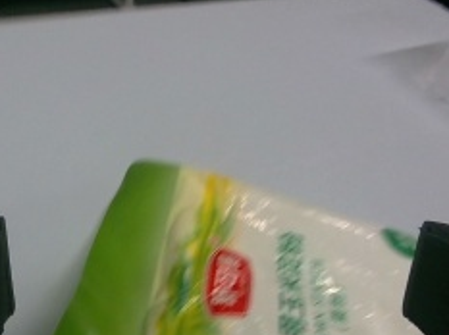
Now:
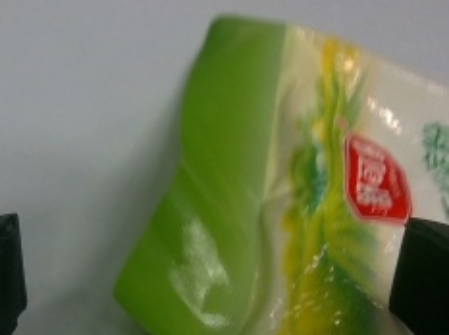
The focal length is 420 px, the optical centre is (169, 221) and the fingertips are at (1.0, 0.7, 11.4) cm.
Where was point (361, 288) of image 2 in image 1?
out of view
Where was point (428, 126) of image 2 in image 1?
[283, 235]
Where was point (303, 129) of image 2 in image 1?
[179, 250]
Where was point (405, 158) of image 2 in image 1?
[260, 263]
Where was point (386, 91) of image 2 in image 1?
[255, 211]
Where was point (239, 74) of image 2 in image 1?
[141, 209]
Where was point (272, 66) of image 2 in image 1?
[167, 200]
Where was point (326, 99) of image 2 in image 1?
[203, 223]
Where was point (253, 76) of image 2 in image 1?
[150, 210]
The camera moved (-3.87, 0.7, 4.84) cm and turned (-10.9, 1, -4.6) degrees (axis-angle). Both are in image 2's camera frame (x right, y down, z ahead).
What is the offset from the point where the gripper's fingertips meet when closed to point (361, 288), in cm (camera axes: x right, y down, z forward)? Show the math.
Same point in image 1: out of view, so can't triangulate
Depth ≈ 9.3 cm
Right of the camera = (x − centre x) × depth / focal length = (361 − 169) × 9.3 / 420 = 4.3 cm
Down from the camera = (y − centre y) × depth / focal length = (288 − 221) × 9.3 / 420 = 1.5 cm
Offset = (right, down, depth) − fingertips = (4.3, 1.5, 9.3) − (1.0, 0.7, 11.4) = (3.3, 0.8, -2.1) cm
Would closing now pinch that exact spot? maybe
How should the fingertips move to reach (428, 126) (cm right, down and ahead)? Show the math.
Same point in image 1: (283, 235)
Lens distortion: small
With the camera's turn undone = (283, 235) rotated by (10.9, -1, 4.6) degrees = (278, 164)
Parallax in x = 278 − 428 = -150 px
Pixels from centre = 278 − 169 = 109 px
Depth = (focal length × move right − pixels from centre × move ahead) / parallax = (420 × (-3.87) − 109 × 4.84) / (-150) = (-1625.4 − 527.56) / (-150) = -2152.96 / (-150) = 14.4 cm
Right of the camera = (x − centre x) × depth / focal length = (428 − 169) × 14.4 / 420 = 8.9 cm
Down from the camera = (y − centre y) × depth / focal length = (126 − 221) × 14.4 / 420 = -3.3 cm
Offset = (right, down, depth) − fingertips = (8.9, -3.3, 14.4) − (1.0, 0.7, 11.4) = (7.9, -4.0, 3.0) cm
Would closing now pinch that exact spot? no
